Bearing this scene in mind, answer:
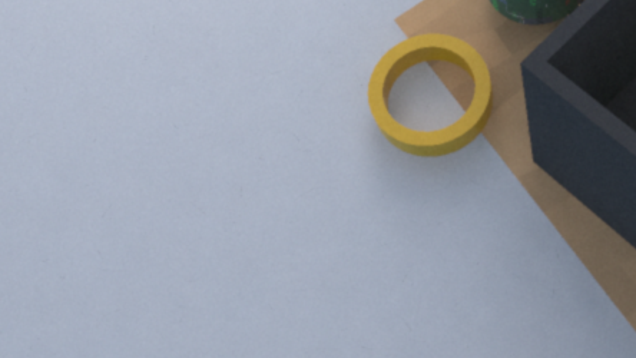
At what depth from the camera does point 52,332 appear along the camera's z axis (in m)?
0.791

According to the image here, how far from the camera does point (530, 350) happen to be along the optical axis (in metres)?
0.686

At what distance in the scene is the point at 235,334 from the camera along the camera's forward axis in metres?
0.750

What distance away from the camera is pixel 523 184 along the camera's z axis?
2.398ft
